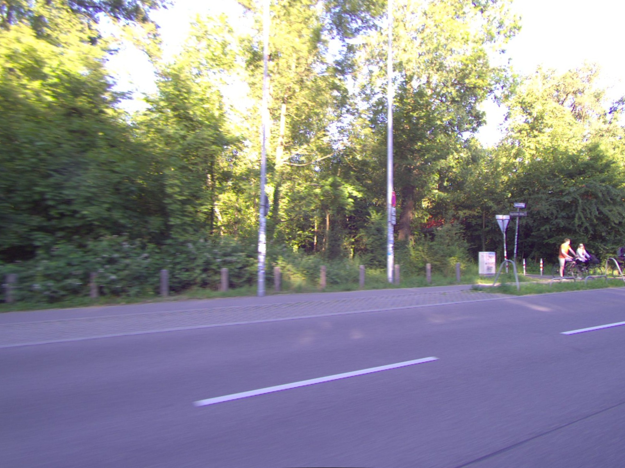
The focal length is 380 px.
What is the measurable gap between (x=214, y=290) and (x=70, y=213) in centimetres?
448

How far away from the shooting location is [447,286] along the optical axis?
1259 cm

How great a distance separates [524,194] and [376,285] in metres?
18.8

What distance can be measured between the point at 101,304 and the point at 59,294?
107cm

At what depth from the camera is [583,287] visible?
12.0 m

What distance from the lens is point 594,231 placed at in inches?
1006

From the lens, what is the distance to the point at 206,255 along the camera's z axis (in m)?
11.4

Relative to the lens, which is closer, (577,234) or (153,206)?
(153,206)

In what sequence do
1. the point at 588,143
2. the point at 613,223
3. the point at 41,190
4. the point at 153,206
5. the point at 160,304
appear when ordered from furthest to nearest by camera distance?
the point at 588,143
the point at 613,223
the point at 153,206
the point at 41,190
the point at 160,304

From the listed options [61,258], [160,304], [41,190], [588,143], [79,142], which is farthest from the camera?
[588,143]

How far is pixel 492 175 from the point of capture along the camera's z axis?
28634mm

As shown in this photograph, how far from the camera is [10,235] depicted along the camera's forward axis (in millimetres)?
9756

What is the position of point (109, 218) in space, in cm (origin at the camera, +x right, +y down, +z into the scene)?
(-545, -41, 1061)

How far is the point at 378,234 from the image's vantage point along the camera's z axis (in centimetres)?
1676

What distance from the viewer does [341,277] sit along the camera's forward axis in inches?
534

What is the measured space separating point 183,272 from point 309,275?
421cm

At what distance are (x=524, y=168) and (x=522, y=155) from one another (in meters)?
1.60

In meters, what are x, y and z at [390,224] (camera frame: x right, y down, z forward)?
(3.11, -0.36, 15.13)

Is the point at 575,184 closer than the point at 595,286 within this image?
No

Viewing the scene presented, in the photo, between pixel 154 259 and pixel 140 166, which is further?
pixel 140 166

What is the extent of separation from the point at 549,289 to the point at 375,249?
6.85 metres

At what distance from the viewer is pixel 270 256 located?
14.0 metres

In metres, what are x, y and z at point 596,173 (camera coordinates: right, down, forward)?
(17.29, -3.53, 22.61)
